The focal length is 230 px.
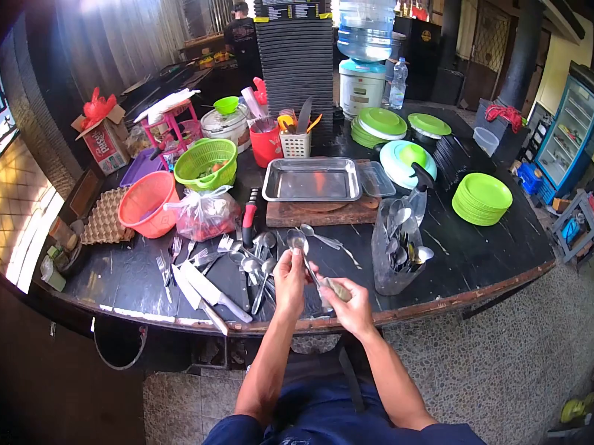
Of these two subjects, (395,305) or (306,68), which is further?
(306,68)

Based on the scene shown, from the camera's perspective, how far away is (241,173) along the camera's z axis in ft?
3.280

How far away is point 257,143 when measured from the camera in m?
0.818

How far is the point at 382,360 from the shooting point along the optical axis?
0.359 m

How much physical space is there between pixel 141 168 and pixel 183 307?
88.2cm

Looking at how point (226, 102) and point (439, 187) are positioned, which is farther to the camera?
point (226, 102)

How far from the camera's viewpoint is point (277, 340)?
0.381 metres

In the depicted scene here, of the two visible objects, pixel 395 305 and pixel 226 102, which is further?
pixel 226 102

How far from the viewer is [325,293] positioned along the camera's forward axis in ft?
1.395

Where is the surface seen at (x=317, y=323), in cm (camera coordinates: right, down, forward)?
(4.9, 25.5, 53.2)

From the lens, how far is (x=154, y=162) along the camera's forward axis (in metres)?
1.044

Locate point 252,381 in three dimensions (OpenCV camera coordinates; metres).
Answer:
(-0.087, 0.302, 0.351)

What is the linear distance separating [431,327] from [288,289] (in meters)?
1.312

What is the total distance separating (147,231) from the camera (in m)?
0.670

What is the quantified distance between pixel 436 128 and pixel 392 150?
0.369m

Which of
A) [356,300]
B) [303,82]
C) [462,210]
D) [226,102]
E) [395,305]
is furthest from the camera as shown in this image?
[226,102]

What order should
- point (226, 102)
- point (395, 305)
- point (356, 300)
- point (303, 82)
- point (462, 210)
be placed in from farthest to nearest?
1. point (226, 102)
2. point (303, 82)
3. point (462, 210)
4. point (395, 305)
5. point (356, 300)

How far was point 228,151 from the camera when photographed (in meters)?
0.852

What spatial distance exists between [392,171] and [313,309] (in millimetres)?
565

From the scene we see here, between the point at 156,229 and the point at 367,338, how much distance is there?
71.1 centimetres

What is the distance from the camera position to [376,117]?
890 millimetres

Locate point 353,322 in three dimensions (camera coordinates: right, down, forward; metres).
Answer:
(0.103, 0.185, 0.381)

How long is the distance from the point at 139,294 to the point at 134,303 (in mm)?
39
